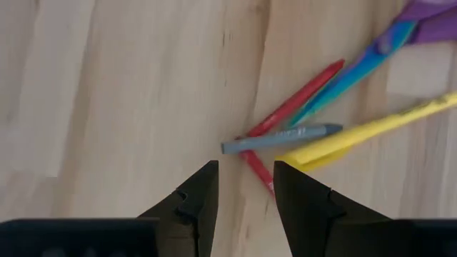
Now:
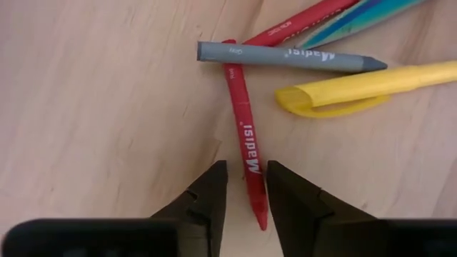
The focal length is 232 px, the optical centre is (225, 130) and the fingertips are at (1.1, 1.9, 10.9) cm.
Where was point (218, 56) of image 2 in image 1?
[235, 149]
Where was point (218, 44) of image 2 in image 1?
[233, 142]
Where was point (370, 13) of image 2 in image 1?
[323, 100]
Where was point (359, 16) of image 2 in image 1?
[317, 103]
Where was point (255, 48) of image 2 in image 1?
[255, 138]
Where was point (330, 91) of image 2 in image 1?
[308, 153]
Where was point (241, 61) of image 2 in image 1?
[249, 148]
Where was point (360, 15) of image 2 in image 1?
[317, 102]
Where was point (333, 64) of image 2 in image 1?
[307, 135]
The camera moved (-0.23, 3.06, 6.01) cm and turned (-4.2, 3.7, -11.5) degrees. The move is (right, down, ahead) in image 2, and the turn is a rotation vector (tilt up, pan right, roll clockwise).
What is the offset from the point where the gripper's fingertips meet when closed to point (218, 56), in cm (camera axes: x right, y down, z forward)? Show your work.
Same point in image 1: (235, 149)
Lens distortion: small
Without the rotation = (235, 149) rotated by (4.2, -3.7, 11.5) degrees = (218, 132)
Parallax in y = 132 - 56 = 76 px
Pixels from centre = 132 - 130 = 2 px
Depth = (focal length · move down - pixels from centre · move ahead) / parallax = (232 · 3.06 - 2 · 6.01) / 76 = (709.92 - 12.02) / 76 = 697.9 / 76 = 9.2 cm
Right of the camera = (x - centre x) · depth / focal length = (218 - 225) · 9.2 / 232 = -0.3 cm
Down from the camera = (y - centre y) · depth / focal length = (56 - 130) · 9.2 / 232 = -2.9 cm
Offset = (right, down, depth) - fingertips = (-0.3, -2.9, 9.2) - (1.1, 1.9, 10.9) = (-1.4, -4.8, -1.7) cm
Between the fingers? no
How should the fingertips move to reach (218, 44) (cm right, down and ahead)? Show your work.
Same point in image 1: (233, 142)
Lens distortion: small
Without the rotation = (233, 142) rotated by (4.2, -3.7, 11.5) degrees = (217, 125)
Parallax in y = 125 - 44 = 81 px
Pixels from centre = 125 - 130 = -5 px
Depth = (focal length · move down - pixels from centre · move ahead) / parallax = (232 · 3.06 - (-5) · 6.01) / 81 = (709.92 - (-30.05)) / 81 = 739.97 / 81 = 9.1 cm
Right of the camera = (x - centre x) · depth / focal length = (218 - 225) · 9.1 / 232 = -0.3 cm
Down from the camera = (y - centre y) · depth / focal length = (44 - 130) · 9.1 / 232 = -3.4 cm
Offset = (right, down, depth) - fingertips = (-0.3, -3.4, 9.1) - (1.1, 1.9, 10.9) = (-1.4, -5.3, -1.8) cm
Between the fingers? no
